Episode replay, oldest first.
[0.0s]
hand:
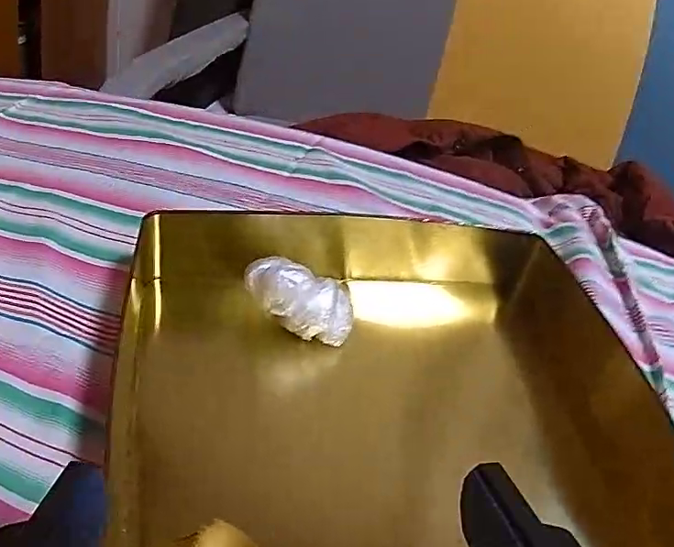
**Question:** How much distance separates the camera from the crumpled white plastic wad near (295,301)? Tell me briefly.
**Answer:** It's 0.308 m away.

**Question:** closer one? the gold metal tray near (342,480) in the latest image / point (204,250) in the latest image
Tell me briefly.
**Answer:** The gold metal tray near (342,480) in the latest image is nearer the lens.

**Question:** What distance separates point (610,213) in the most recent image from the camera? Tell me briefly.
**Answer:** Looks like 0.789 m.

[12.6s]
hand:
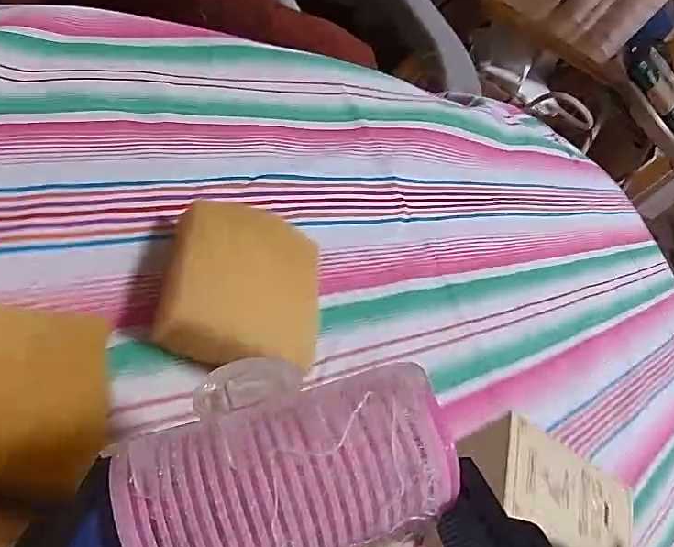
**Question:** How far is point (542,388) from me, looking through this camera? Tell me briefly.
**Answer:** About 0.321 m.

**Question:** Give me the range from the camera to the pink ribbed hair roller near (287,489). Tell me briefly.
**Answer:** It's about 0.095 m away.

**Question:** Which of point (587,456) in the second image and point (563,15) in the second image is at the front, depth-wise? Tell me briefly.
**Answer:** I'd say point (587,456) in the second image.

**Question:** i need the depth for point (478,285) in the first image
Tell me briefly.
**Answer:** Close to 0.388 m.

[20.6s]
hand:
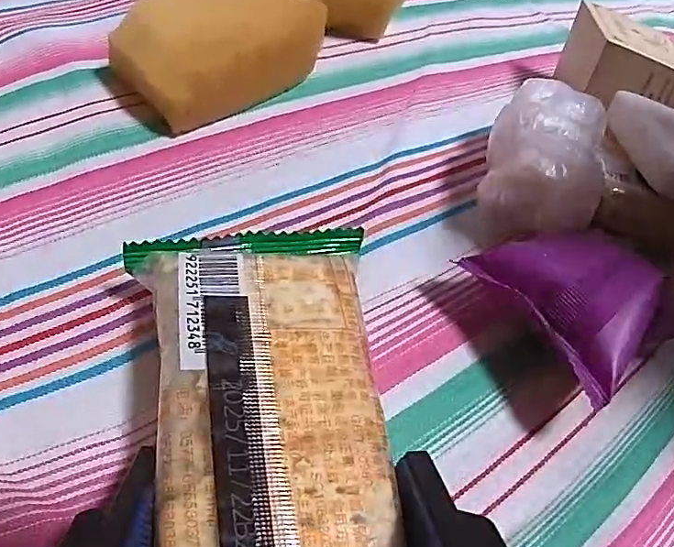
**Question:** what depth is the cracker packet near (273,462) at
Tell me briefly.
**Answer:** The cracker packet near (273,462) sits about 0.099 m away.

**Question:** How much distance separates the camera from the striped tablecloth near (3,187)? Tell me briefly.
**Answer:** Estimated at 0.155 m.

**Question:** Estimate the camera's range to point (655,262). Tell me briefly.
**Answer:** Its depth is about 0.188 m.

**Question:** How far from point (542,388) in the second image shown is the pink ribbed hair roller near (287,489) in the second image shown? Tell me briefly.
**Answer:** It comes to 0.264 m.

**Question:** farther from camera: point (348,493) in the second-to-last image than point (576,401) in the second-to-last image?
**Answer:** no

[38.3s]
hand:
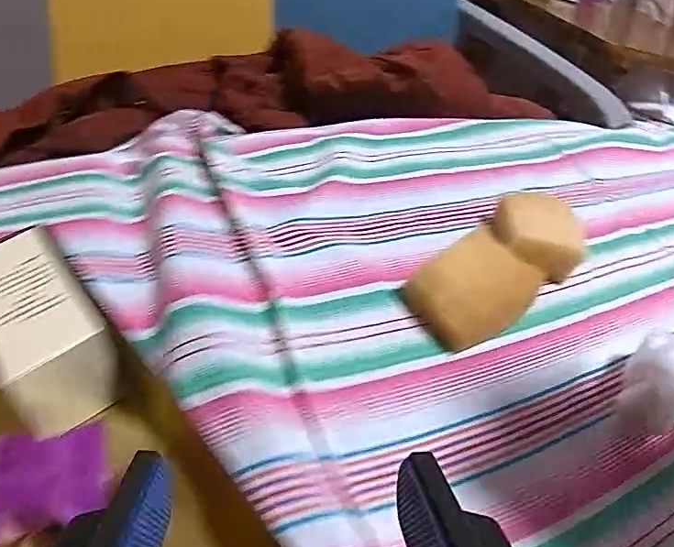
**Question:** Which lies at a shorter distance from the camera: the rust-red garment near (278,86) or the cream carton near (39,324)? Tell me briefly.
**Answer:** Looks like the cream carton.

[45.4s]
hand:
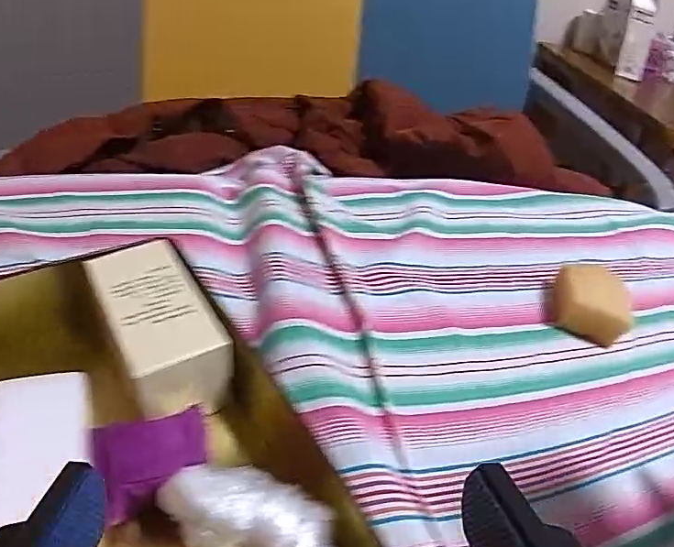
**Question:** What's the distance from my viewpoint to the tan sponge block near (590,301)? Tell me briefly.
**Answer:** Looks like 0.387 m.

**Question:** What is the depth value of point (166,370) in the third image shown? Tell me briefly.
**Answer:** Its depth is about 0.112 m.

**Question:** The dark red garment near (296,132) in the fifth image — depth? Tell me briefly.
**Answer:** Maybe 0.845 m.

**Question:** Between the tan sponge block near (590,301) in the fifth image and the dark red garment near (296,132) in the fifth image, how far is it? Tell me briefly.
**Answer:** It comes to 0.570 m.

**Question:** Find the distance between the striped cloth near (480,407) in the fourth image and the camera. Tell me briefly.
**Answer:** Estimated at 0.280 m.

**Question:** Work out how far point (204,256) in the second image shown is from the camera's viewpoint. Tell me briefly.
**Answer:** About 0.200 m from the camera.

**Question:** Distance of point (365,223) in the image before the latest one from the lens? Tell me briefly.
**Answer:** Roughly 0.389 m from the viewpoint.

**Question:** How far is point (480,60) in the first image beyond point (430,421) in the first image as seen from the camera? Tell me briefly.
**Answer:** Estimated 0.630 m.

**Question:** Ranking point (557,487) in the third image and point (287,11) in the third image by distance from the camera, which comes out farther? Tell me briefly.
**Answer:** point (287,11) in the third image

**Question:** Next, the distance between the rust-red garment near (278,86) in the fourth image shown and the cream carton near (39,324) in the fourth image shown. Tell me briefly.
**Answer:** ~0.591 m

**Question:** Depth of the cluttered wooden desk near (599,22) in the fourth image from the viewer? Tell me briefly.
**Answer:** Somewhere near 1.048 m.

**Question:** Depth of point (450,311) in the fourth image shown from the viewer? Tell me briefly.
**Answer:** About 0.306 m.

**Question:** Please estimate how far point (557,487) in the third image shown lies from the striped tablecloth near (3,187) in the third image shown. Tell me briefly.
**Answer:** Best guess: 0.182 m.

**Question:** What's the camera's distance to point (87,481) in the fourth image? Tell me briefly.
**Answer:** 0.196 m from the camera.

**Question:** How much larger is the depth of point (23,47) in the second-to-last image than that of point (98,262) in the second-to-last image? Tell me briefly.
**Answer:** 0.415 m, approximately.

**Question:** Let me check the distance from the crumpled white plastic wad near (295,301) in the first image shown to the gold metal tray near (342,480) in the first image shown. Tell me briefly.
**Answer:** Roughly 0.101 m.

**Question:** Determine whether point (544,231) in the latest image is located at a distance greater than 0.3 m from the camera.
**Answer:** yes

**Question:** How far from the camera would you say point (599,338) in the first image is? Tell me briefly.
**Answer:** Somewhere near 0.310 m.

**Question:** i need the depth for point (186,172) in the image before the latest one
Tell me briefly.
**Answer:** It's roughly 0.405 m from the lens.

